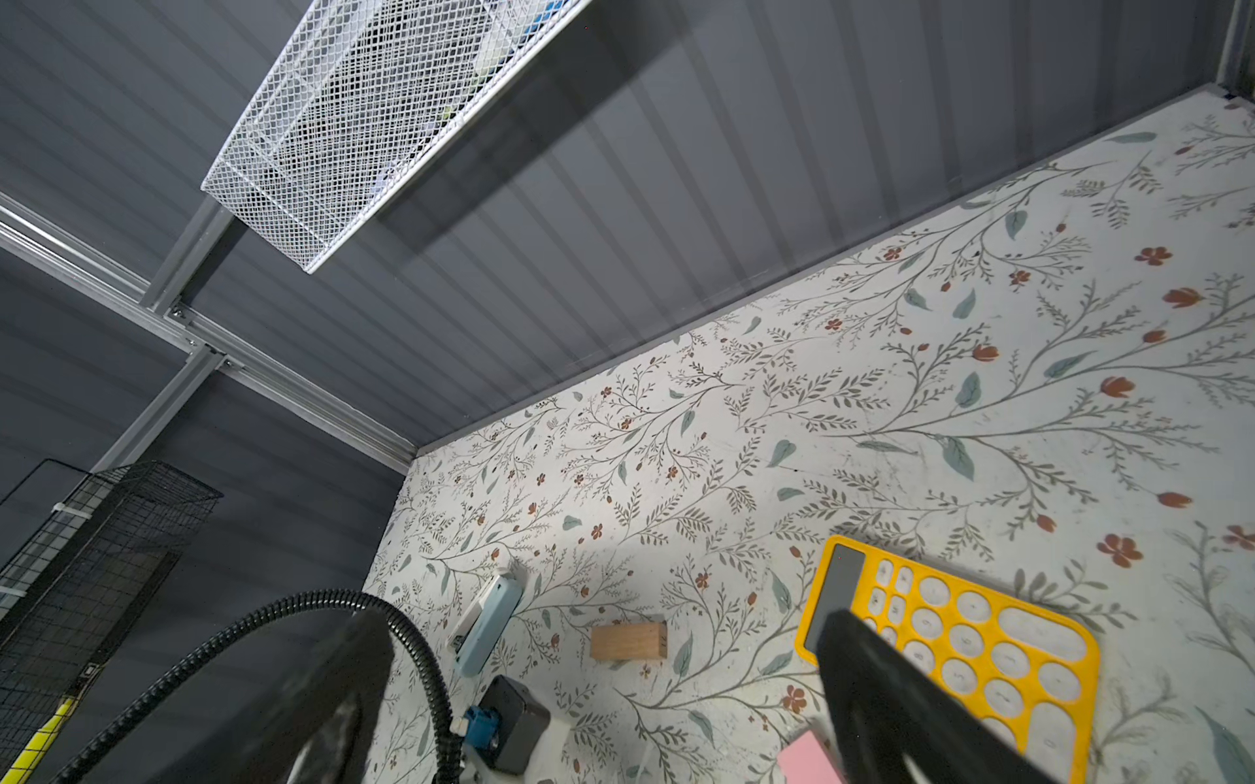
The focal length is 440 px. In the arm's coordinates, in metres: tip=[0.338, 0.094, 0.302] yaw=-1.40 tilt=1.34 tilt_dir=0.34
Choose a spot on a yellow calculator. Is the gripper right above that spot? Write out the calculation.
Yellow calculator: at (1008, 657)
Where the gripper would land: below the picture
Gap right in the picture ≈ 0.085 m
Gap up in the picture ≈ 0.045 m
Picture right, in the arm's axes = (cos(yaw), sin(yaw)) = (cos(-1.40), sin(-1.40)) = (0.170, -0.985)
Picture up, in the arm's axes = (-sin(yaw), cos(yaw)) = (0.985, 0.170)
Move = gap right × picture right + gap up × picture up = 0.085 × (0.170, -0.985) + 0.045 × (0.985, 0.170) = (0.059, -0.076) m
Goal = tip + move = (0.338, 0.094) + (0.059, -0.076) = (0.397, 0.018) m
Length of the move = √(0.059² + (-0.076)²) = 0.096 m
Lined up (within 0.02 m)? 0.096 ≥ 0.02, so no
